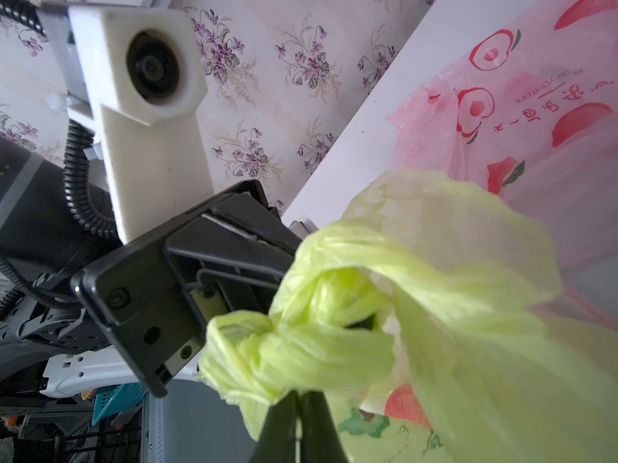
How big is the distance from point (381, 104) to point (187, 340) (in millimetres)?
549

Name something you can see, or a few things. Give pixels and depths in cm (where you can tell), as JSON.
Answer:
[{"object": "pink printed bag", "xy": [563, 120], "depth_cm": 31.4}, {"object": "loose knot", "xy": [322, 312]}]

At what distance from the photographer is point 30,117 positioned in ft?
1.294

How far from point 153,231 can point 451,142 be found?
0.410 metres

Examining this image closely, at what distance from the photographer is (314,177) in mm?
598

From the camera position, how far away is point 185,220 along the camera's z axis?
107 millimetres

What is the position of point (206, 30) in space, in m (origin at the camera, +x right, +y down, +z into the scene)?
(-0.183, -0.333, 0.449)

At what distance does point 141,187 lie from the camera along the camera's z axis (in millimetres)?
101

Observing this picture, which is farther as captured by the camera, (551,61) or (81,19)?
(551,61)

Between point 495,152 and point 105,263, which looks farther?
point 495,152

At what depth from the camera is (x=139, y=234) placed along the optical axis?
0.349ft

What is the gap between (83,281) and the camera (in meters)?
0.085

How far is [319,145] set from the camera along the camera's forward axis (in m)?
0.664

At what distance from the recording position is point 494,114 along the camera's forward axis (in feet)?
1.210

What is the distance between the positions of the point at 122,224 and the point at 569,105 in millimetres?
455

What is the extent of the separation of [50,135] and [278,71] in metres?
0.425

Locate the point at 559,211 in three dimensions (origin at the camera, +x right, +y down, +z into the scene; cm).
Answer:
(26.6, -2.0, 29.1)

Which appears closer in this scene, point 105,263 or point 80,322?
point 105,263
